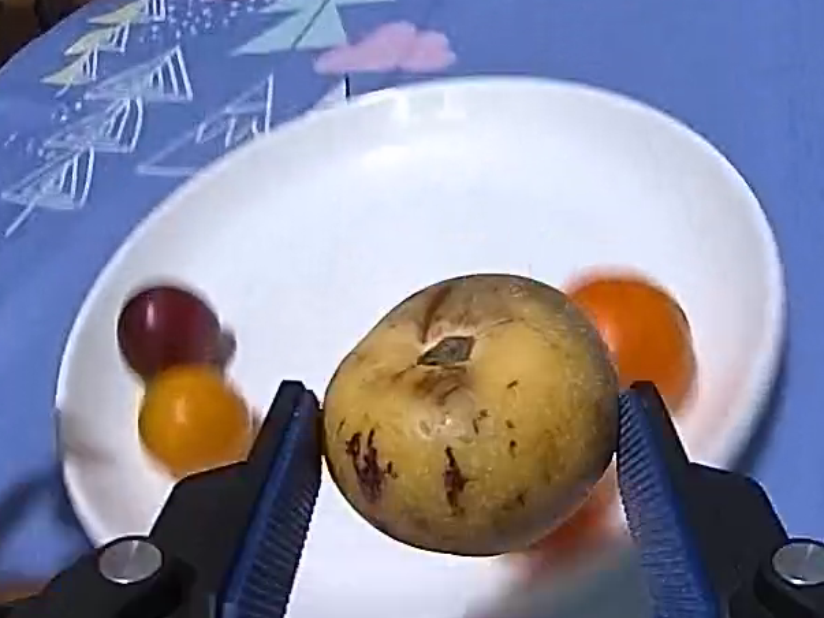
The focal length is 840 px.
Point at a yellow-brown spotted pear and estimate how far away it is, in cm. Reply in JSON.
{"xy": [470, 414], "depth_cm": 11.0}
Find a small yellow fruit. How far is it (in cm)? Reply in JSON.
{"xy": [190, 414], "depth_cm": 24.6}
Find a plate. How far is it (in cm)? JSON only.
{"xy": [440, 162], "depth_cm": 36.7}
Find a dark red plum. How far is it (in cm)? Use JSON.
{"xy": [167, 328], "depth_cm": 28.2}
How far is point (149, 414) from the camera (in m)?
0.250
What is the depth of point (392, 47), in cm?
49.0
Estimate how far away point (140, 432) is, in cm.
25.2
